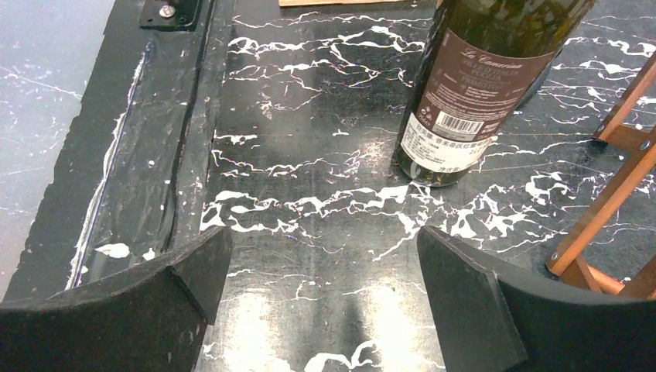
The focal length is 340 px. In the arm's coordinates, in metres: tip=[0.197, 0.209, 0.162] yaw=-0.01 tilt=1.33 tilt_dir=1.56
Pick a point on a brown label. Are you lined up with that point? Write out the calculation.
Brown label: pixel (479, 81)
Spot straight below the gripper: (323, 290)
Error right in the image ~ 0.090 m
Error up in the image ~ 0.089 m
Image right, in the arm's axes = (cos(yaw), sin(yaw)) = (cos(-0.01), sin(-0.01)) = (1.000, -0.010)
Image up, in the arm's axes = (-sin(yaw), cos(yaw)) = (0.010, 1.000)
Move = error right * image right + error up * image up = 0.090 * (1.000, -0.010) + 0.089 * (0.010, 1.000) = (0.091, 0.088) m
Target = tip + move = (0.197, 0.209) + (0.091, 0.088) = (0.288, 0.297) m
Length of the move = sqrt(0.091**2 + 0.088**2) = 0.127 m
Lined up (within 0.02 m)? 0.127 >= 0.02, so no
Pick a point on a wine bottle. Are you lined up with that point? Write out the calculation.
Wine bottle: pixel (495, 42)
Spot straight below the gripper: (323, 290)
Error right in the image ~ 0.088 m
Error up in the image ~ 0.092 m
Image right, in the arm's axes = (cos(yaw), sin(yaw)) = (cos(-0.01), sin(-0.01)) = (1.000, -0.010)
Image up, in the arm's axes = (-sin(yaw), cos(yaw)) = (0.010, 1.000)
Move = error right * image right + error up * image up = 0.088 * (1.000, -0.010) + 0.092 * (0.010, 1.000) = (0.089, 0.091) m
Target = tip + move = (0.197, 0.209) + (0.089, 0.091) = (0.286, 0.300) m
Length of the move = sqrt(0.089**2 + 0.091**2) = 0.127 m
Lined up (within 0.02 m)? 0.127 >= 0.02, so no
